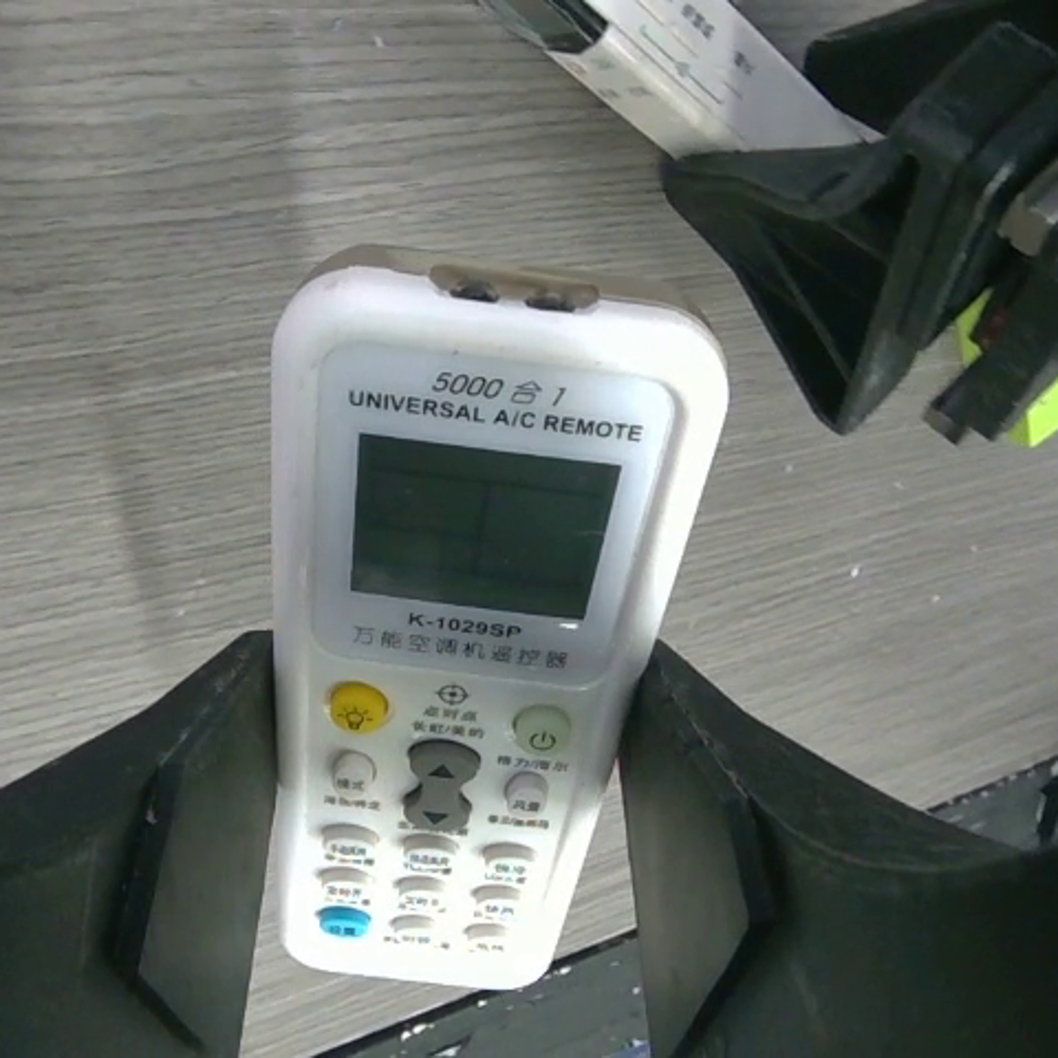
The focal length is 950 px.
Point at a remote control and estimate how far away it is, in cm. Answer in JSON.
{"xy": [503, 395], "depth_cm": 10.1}
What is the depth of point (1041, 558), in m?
0.379
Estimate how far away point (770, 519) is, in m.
0.307
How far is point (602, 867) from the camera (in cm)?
33.3
